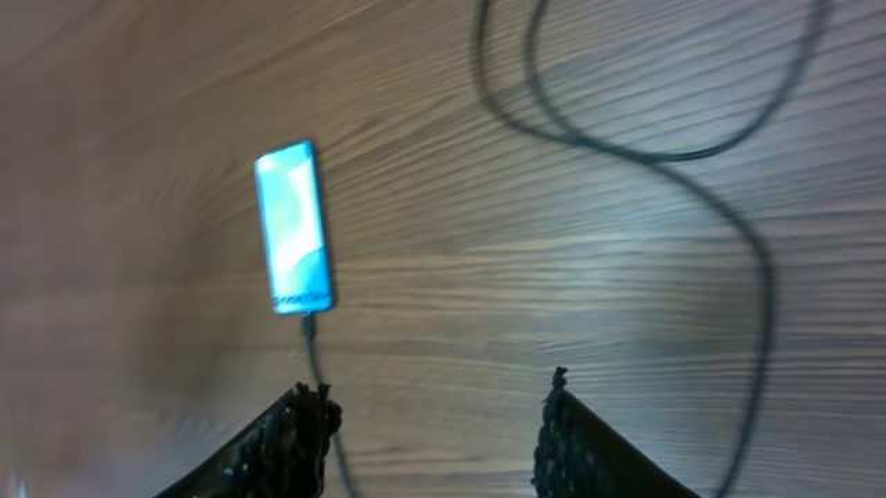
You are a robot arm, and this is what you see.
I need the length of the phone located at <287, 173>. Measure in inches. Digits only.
6.1

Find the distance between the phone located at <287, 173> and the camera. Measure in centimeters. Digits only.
42.4

